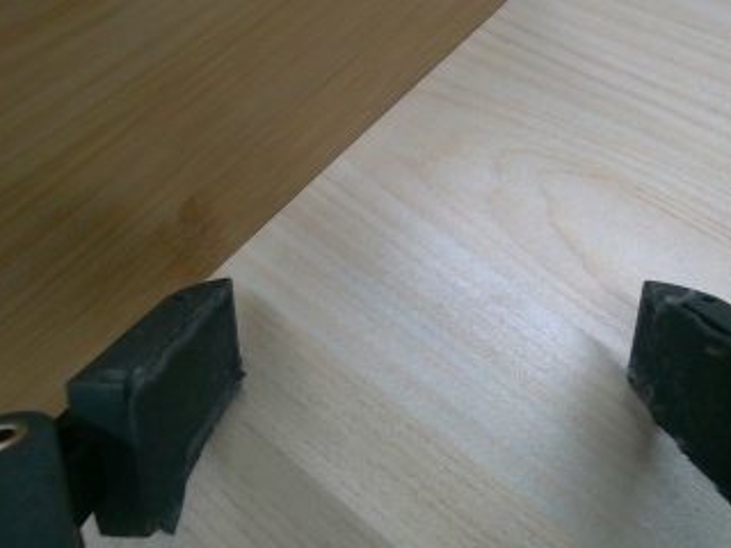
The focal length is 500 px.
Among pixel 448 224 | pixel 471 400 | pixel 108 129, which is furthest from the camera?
pixel 448 224

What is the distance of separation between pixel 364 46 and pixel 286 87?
0.084ft

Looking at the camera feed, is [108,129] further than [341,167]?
No

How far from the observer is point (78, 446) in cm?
6.0

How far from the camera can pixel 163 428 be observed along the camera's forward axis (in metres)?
0.065

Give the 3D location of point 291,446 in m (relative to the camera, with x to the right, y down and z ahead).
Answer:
(-0.014, 0.033, 0.096)

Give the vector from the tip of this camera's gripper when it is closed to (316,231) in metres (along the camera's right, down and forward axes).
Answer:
(-0.026, -0.017, 0.008)

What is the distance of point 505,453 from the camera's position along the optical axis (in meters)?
0.093

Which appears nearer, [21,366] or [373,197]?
[21,366]

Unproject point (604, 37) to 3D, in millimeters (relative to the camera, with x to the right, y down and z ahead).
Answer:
(75, -74, 151)

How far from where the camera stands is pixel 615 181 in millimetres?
124

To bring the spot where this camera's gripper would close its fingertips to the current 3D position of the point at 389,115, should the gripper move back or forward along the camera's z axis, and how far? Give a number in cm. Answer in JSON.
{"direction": "forward", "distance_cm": 2.6}

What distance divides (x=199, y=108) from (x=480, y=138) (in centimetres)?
7.5

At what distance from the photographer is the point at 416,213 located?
12.1cm

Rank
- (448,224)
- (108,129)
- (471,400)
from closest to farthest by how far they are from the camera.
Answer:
(108,129)
(471,400)
(448,224)

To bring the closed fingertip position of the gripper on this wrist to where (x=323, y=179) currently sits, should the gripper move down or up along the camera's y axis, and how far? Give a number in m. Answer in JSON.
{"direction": "up", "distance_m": 0.031}

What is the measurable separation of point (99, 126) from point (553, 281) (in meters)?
0.092

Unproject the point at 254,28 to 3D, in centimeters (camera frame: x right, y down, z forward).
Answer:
(-1.9, -4.3, 8.7)

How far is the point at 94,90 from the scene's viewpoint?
0.232 ft

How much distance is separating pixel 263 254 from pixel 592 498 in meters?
0.085

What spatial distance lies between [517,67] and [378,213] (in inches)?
2.67

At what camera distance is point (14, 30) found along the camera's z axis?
5.9 cm

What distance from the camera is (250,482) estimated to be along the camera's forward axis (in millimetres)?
93

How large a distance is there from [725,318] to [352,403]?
6.5cm

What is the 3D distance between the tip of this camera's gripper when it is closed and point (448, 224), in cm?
2.1

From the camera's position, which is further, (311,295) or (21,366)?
(311,295)

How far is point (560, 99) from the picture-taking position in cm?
13.9
